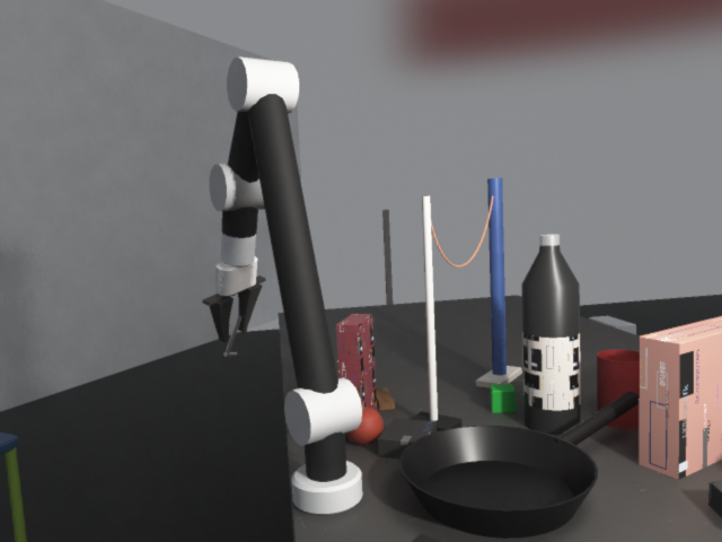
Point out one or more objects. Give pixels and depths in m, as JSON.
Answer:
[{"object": "bottle", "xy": [551, 341], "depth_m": 0.900}, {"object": "box", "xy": [358, 356], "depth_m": 0.951}, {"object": "pan", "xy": [505, 474], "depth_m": 0.781}]

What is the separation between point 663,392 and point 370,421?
0.408 m

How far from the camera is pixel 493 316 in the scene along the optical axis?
1.184m

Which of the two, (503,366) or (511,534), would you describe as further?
(503,366)

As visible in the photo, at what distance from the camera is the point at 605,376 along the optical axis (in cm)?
93.4

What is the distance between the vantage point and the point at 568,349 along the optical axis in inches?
35.46

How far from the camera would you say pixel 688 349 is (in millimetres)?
743

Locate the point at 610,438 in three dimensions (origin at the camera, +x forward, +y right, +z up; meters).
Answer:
(0.890, 0.382, -0.256)

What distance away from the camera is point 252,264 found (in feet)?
3.002

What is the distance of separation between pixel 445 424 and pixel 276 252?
0.416 meters

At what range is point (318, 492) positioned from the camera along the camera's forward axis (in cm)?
70.2

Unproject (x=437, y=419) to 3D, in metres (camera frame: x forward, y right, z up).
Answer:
(0.961, 0.126, -0.245)

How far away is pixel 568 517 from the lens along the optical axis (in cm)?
65.3

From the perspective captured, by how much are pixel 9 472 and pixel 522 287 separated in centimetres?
148.6

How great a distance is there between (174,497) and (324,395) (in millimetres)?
1756

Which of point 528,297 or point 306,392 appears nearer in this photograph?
point 306,392

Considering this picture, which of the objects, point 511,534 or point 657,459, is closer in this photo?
point 511,534

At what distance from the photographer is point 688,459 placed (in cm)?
76.0
